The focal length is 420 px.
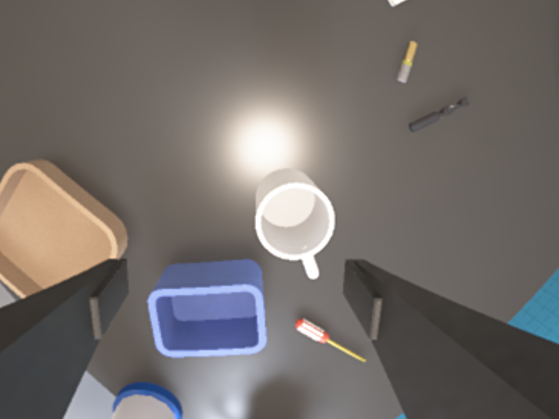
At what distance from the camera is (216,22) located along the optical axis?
0.400 metres

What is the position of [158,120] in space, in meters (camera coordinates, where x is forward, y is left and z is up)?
(0.419, 0.126, 0.092)

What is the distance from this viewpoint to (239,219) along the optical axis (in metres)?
0.449

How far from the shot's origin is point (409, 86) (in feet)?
1.406

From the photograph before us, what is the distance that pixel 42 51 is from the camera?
392 mm

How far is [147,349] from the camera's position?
48.0 centimetres

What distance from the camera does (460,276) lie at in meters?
0.483

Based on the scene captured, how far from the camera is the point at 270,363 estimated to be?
19.37 inches

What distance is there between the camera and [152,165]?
16.93 inches

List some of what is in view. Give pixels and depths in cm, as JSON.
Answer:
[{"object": "screwdriver", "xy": [320, 335], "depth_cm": 47.3}, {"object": "battery", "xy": [408, 61], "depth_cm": 41.2}, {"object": "tray", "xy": [45, 230], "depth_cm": 43.6}, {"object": "mug", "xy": [293, 216], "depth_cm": 44.7}, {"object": "bin", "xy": [209, 314], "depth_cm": 46.9}]
